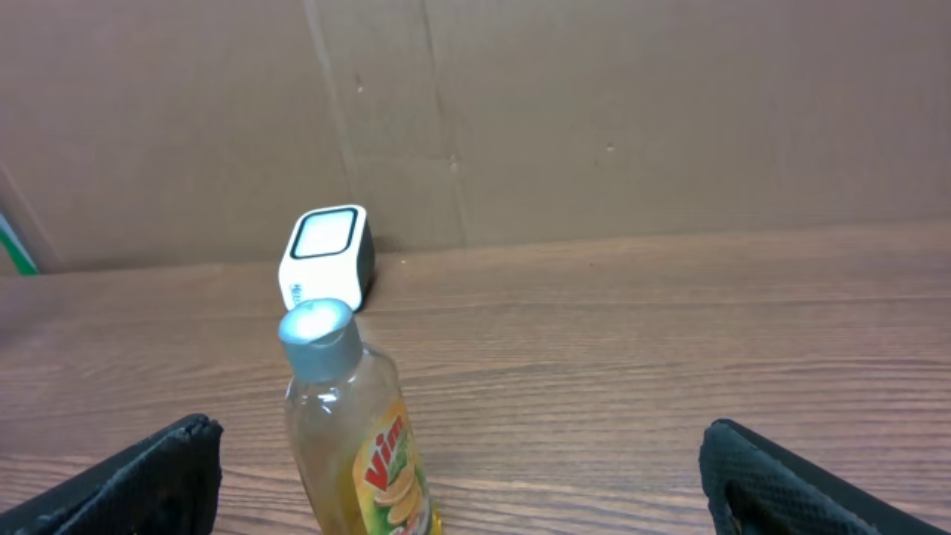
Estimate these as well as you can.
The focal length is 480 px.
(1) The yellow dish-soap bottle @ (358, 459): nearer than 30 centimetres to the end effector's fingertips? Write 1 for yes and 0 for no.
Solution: 1
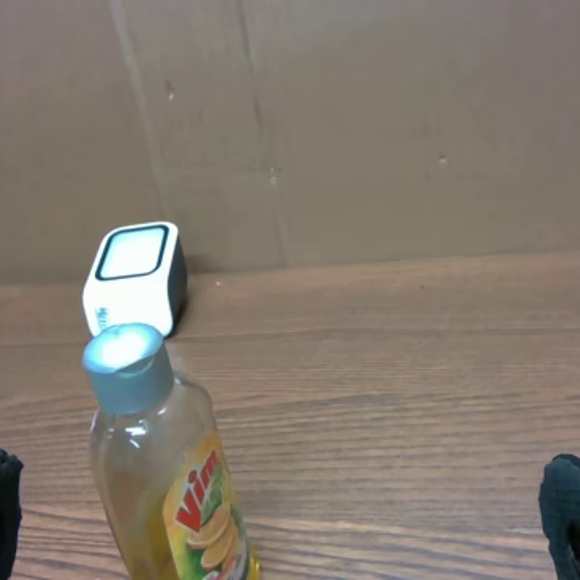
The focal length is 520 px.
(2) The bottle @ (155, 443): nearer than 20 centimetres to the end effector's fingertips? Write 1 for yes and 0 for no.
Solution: 1
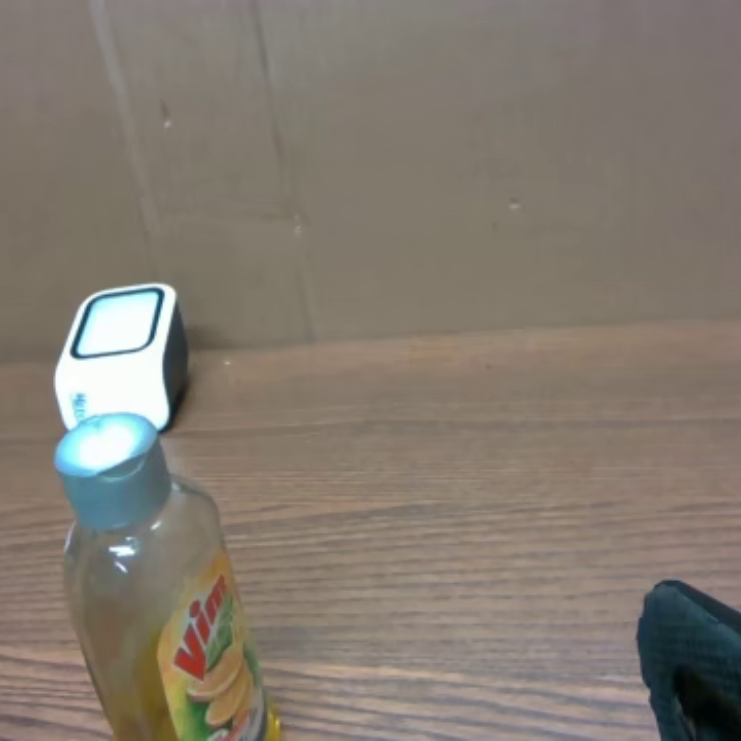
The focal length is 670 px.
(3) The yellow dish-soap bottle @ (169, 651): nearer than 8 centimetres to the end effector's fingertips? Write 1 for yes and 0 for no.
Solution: 0
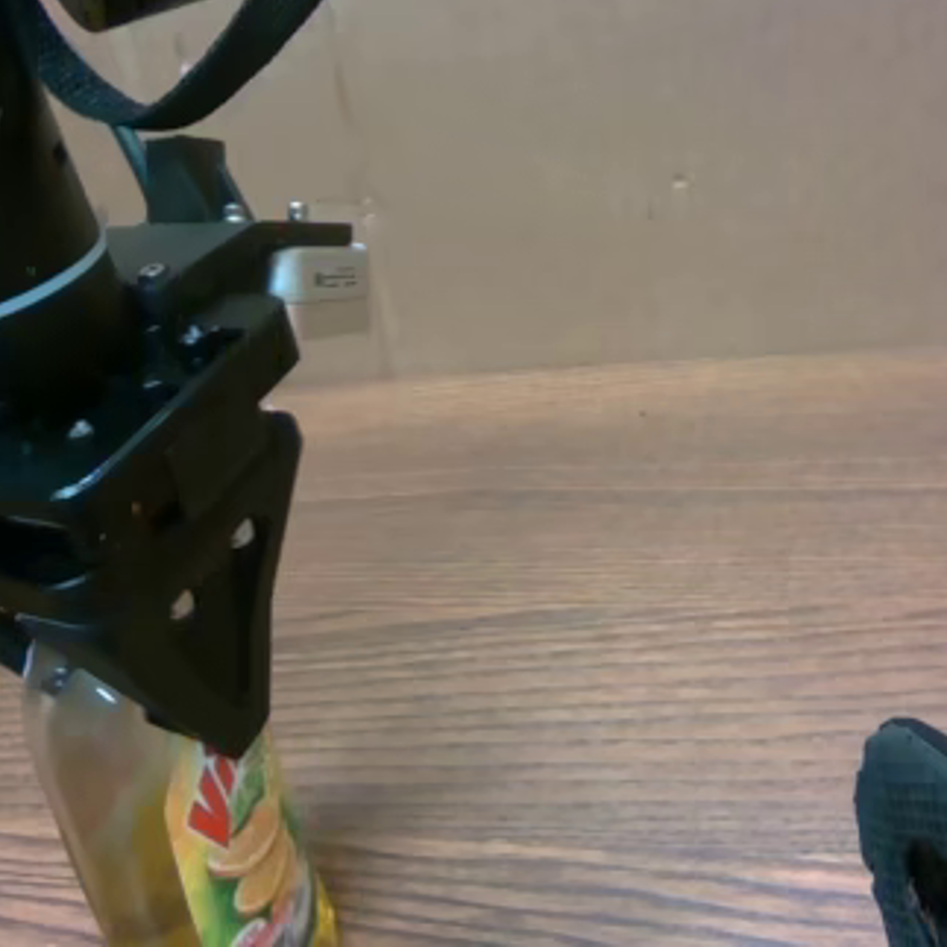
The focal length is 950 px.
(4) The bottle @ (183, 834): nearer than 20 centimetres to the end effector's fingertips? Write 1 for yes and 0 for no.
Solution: 1
